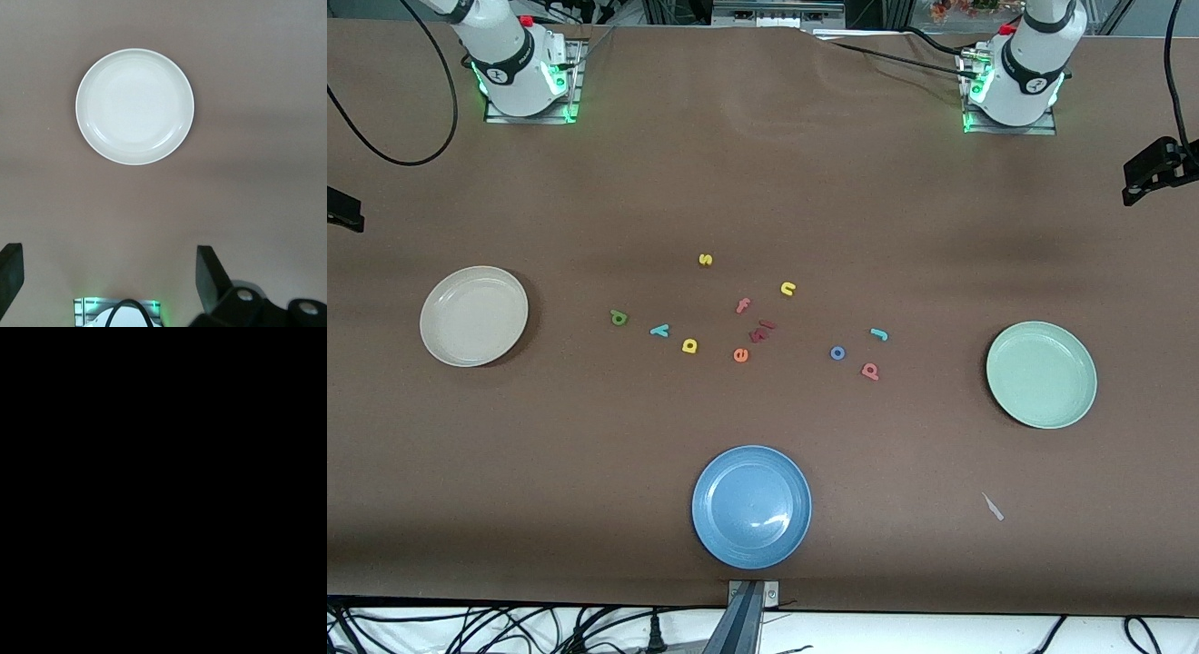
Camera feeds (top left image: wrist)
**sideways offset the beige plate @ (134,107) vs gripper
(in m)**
right by 0.018 meters

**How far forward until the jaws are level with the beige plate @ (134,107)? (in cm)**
approximately 36.0 centimeters

